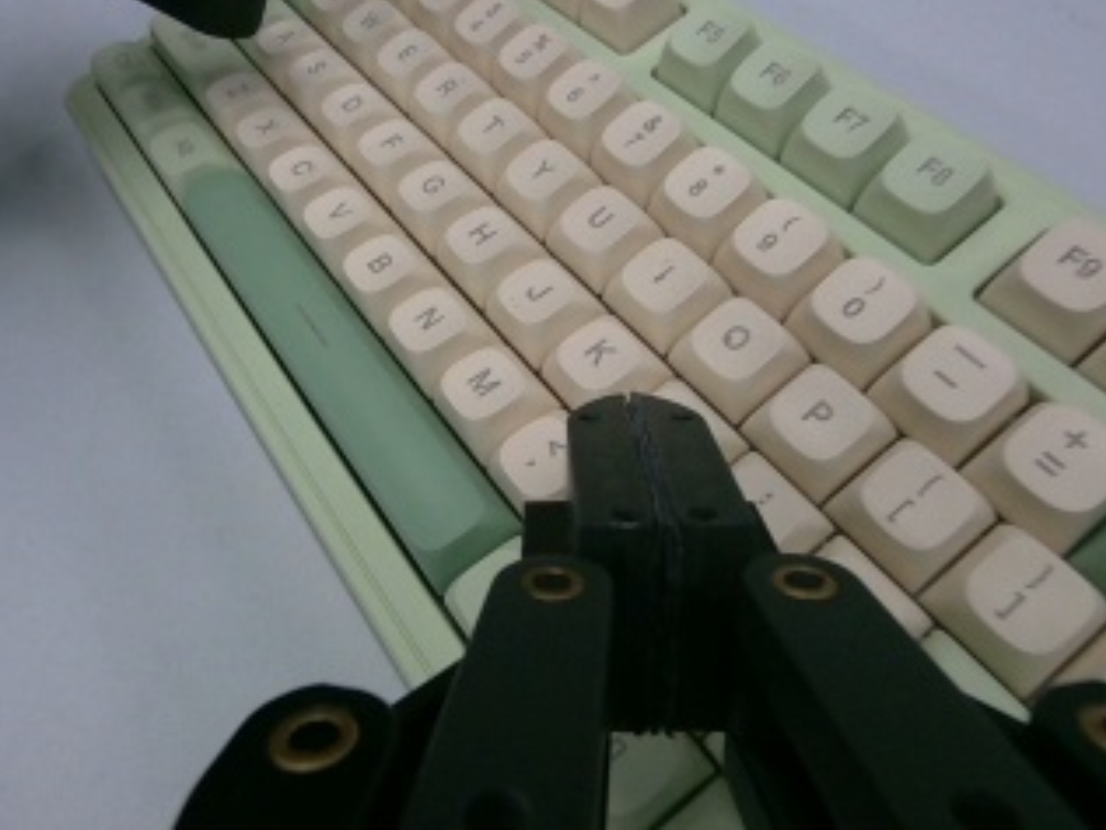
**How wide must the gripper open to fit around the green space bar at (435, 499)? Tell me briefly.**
My estimate is 0.017 metres.

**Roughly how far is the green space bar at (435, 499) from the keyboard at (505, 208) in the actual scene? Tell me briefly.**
I get 0.068 metres.

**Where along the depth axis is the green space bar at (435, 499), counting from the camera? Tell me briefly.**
0.128 metres from the camera.

